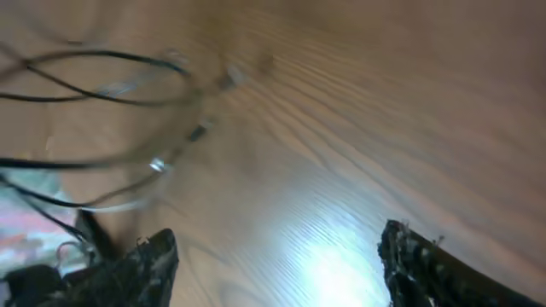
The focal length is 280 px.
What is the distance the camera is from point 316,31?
11.89 inches

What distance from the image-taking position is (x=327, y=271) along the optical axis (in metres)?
0.288

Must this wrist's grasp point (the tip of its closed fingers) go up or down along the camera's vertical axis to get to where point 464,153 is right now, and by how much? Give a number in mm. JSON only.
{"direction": "up", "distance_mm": 33}

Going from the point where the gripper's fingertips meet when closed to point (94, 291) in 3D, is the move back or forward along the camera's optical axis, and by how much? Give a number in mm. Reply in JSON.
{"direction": "back", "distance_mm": 36}

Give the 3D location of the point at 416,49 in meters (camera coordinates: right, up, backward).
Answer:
(0.129, 0.090, -0.243)

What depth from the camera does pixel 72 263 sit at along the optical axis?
0.603 metres

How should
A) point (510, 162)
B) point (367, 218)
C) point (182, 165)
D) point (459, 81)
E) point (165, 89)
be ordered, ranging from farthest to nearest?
point (165, 89) > point (182, 165) > point (367, 218) > point (459, 81) > point (510, 162)

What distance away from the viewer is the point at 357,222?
270 mm

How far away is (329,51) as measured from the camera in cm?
29.2

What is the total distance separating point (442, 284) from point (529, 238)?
0.659 ft

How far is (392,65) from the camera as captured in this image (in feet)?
0.835

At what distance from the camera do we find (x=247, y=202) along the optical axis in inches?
14.01

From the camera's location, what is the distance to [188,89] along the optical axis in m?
0.437

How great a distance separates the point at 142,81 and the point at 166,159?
0.171 m

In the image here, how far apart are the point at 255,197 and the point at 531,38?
0.953ft

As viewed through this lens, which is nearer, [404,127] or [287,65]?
[404,127]

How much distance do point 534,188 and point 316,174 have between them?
0.172m

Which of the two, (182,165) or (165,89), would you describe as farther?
(165,89)

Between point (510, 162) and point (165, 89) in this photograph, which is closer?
point (510, 162)

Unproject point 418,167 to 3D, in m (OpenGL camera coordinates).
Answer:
(0.129, -0.013, -0.239)

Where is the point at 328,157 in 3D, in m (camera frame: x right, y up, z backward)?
(0.060, -0.005, -0.291)

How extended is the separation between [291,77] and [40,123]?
0.880 metres

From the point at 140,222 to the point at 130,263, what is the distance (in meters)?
0.499

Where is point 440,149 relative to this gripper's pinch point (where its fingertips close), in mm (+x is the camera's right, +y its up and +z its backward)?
(142, 37, -135)

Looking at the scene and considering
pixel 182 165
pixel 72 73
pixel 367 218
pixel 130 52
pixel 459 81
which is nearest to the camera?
pixel 459 81

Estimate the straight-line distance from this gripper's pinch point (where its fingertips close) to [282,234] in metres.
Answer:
0.236

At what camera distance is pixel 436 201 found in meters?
0.231
